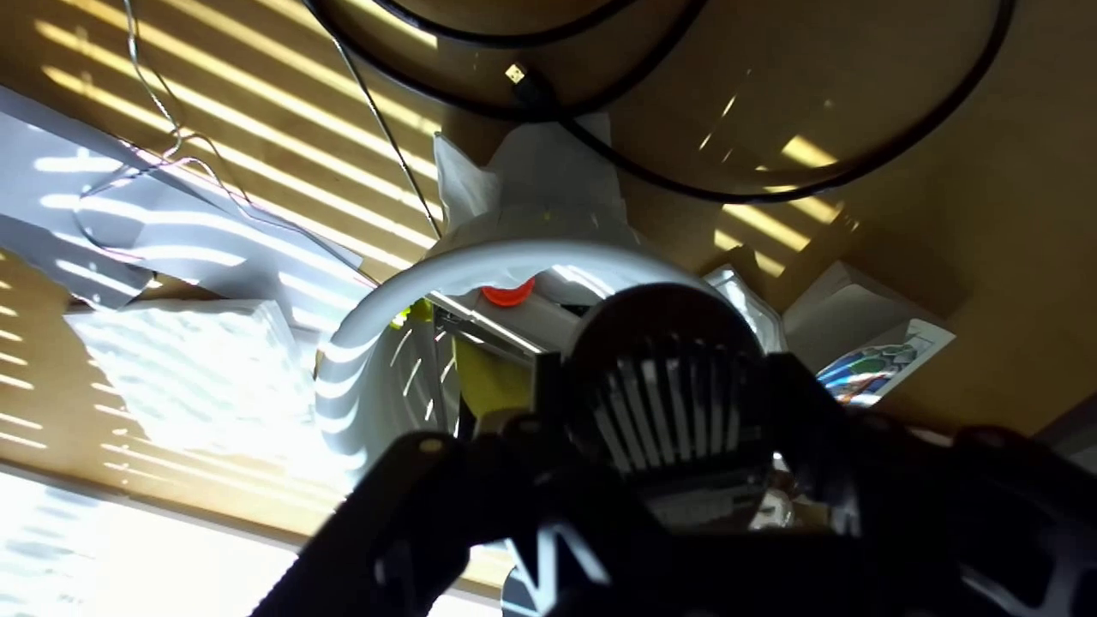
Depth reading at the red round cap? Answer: About 37.0 cm.
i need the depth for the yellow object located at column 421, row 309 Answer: About 41.1 cm.
